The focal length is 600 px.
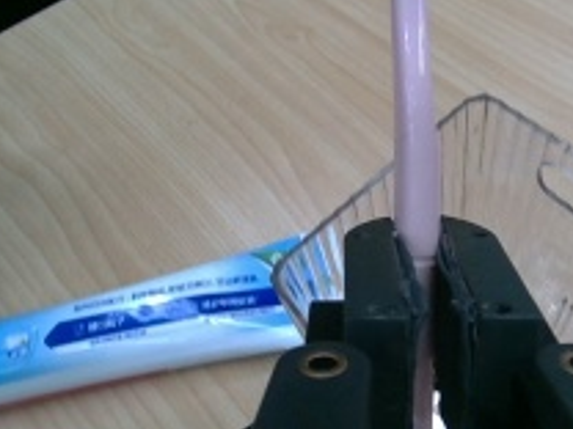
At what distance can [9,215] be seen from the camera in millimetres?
355

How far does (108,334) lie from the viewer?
262 millimetres

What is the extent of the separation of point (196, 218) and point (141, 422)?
107 mm

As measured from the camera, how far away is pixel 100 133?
14.93 inches

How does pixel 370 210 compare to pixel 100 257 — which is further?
pixel 100 257

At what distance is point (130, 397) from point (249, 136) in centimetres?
15.7

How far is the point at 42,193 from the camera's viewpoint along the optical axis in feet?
1.18

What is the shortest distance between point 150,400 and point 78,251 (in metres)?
0.10

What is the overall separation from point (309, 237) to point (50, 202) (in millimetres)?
226

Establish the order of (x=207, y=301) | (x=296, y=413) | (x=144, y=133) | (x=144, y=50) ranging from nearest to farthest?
1. (x=296, y=413)
2. (x=207, y=301)
3. (x=144, y=133)
4. (x=144, y=50)

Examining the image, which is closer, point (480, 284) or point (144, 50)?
point (480, 284)

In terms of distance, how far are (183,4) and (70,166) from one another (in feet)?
0.49

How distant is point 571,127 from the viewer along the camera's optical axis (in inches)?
12.32

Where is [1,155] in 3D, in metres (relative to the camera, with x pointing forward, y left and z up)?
(0.386, 0.170, 0.035)

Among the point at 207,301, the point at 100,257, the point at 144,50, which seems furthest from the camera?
the point at 144,50

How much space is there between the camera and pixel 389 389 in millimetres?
75

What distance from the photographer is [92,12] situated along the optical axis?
456 millimetres

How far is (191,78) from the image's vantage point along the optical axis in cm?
39.4

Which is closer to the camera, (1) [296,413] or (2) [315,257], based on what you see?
(1) [296,413]

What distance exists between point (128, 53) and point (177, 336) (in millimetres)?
233

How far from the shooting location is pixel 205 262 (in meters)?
0.29

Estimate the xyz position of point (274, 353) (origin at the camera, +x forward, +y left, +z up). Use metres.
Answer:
(0.273, 0.005, -0.063)

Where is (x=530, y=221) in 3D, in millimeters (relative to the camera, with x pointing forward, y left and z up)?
(198, -84, -2)
